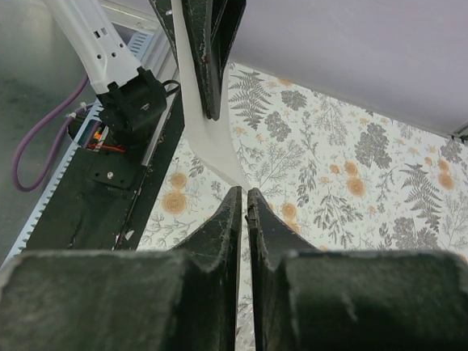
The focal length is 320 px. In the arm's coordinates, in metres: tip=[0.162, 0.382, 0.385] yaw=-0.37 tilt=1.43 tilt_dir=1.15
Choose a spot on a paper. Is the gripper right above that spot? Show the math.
Paper: at (209, 138)
Spot straight below the gripper: (173, 296)
Gap right in the picture: about -0.017 m, after correcting for the viewing angle (in raw pixels, the point is right of the landing spot)
Gap up in the picture: about 0.031 m
Picture right, in the arm's axes = (cos(yaw), sin(yaw)) = (cos(-0.37), sin(-0.37)) = (0.932, -0.362)
Picture up, in the arm's axes = (-sin(yaw), cos(yaw)) = (0.362, 0.932)
Move = gap right * picture right + gap up * picture up = -0.017 * (0.932, -0.362) + 0.031 * (0.362, 0.932) = (-0.005, 0.035) m
Goal = tip + move = (0.162, 0.382) + (-0.005, 0.035) = (0.157, 0.417) m
Distance to move = sqrt((-0.005)^2 + 0.035^2) = 0.035 m
Lined up (within 0.02 m)? 0.035 >= 0.02, so no
